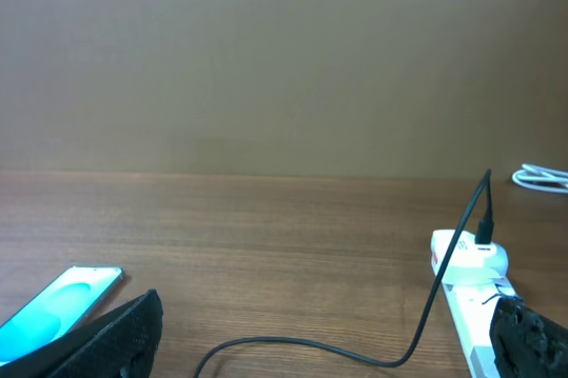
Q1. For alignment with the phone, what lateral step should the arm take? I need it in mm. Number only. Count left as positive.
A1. 264

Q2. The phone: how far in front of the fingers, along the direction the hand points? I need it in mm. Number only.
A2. 174

